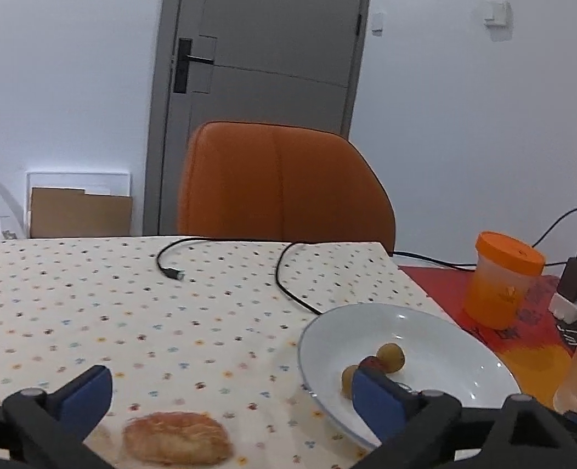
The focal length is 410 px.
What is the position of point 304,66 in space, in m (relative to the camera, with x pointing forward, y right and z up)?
(1.689, 0.084, 0.735)

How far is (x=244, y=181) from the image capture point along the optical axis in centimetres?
69.9

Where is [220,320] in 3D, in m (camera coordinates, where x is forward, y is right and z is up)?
(0.394, -0.066, -0.084)

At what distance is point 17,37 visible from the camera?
125.9 cm

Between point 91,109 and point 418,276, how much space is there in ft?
4.750

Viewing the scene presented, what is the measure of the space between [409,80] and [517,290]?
115.6 cm

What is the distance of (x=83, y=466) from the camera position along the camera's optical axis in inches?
2.21

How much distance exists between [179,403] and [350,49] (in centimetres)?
177.7

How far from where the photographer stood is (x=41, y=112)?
4.630ft

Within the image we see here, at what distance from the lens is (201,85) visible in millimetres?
1586

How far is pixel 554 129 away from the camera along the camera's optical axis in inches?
32.68

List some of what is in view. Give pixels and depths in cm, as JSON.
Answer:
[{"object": "desk", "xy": [18, 325], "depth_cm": 31.4}]

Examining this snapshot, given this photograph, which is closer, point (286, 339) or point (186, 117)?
point (286, 339)

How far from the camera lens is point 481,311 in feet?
1.622

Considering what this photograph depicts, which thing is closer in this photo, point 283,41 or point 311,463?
point 311,463

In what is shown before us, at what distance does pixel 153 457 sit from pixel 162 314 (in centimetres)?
17.8

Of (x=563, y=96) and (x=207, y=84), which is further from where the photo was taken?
(x=207, y=84)

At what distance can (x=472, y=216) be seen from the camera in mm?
1131
